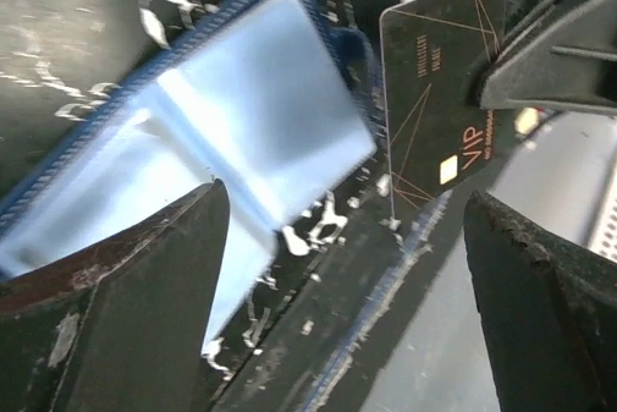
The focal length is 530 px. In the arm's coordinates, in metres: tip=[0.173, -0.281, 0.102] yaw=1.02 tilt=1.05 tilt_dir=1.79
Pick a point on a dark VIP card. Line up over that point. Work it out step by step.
Dark VIP card: at (442, 95)
Going straight down, the gripper lands at: (186, 151)
Offset right in the image ≈ 0.052 m
Offset up in the image ≈ 0.022 m
Image right, in the arm's axes = (cos(yaw), sin(yaw)) = (cos(1.02), sin(1.02)) = (0.523, 0.852)
Image up, in the arm's axes = (-sin(yaw), cos(yaw)) = (-0.852, 0.523)
Move = offset right * image right + offset up * image up = 0.052 * (0.523, 0.852) + 0.022 * (-0.852, 0.523) = (0.008, 0.056) m
Goal = tip + move = (0.173, -0.281) + (0.008, 0.056) = (0.181, -0.225) m
Distance to move = sqrt(0.008^2 + 0.056^2) = 0.057 m
Already lined up (within 0.02 m)? 0.057 >= 0.02, so no
